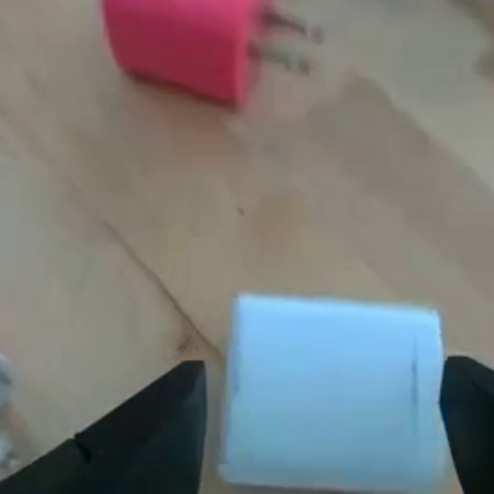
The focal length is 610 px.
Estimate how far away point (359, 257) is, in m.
0.16
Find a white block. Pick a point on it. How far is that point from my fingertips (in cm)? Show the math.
Where the fingertips would meet: pixel (341, 396), depth ≈ 10.9 cm
White block: pixel (331, 416), depth ≈ 12.0 cm
Ahead = object depth - fingertip depth = 12.0 - 10.9 = 1.1 cm
Right of the fingertips ≈ -0.1 cm
Down from the fingertips ≈ 0.6 cm
Distance = √(ahead² + right² + down²) = √(1.1² + (-0.1)² + 0.6²) = 1.3 cm
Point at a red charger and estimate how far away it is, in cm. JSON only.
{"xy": [186, 6], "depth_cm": 14.8}
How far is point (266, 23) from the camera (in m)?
0.17
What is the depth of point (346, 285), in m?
0.16
